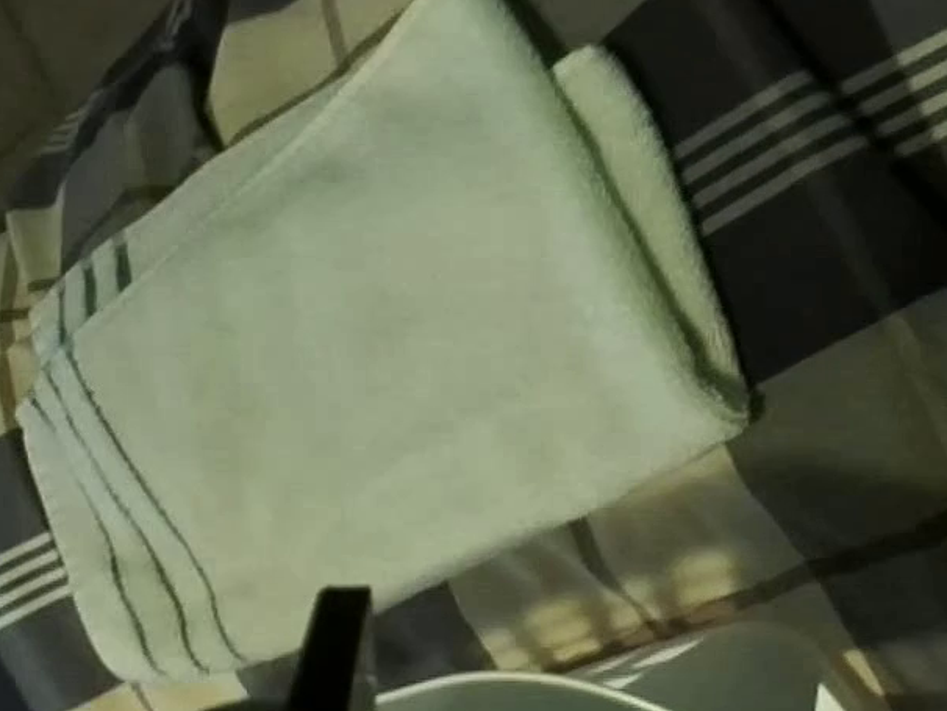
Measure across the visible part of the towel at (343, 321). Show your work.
Real span ≈ 22.9 cm
Endpoints: (255, 132), (459, 570)
Span in pixels = √((459 - 255)² + (570 - 132)²) = 483 px
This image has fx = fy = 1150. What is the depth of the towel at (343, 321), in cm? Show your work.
Depth = focal length · real span / span in pixels = 1150 · 22.9 / 483 = 54.5 cm
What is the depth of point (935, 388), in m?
0.428
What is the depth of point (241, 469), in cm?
55.1
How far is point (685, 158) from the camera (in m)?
0.459
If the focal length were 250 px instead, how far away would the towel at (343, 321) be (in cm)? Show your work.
Depth = focal length · real span / span in pixels = 250 · 22.9 / 483 = 11.9 cm
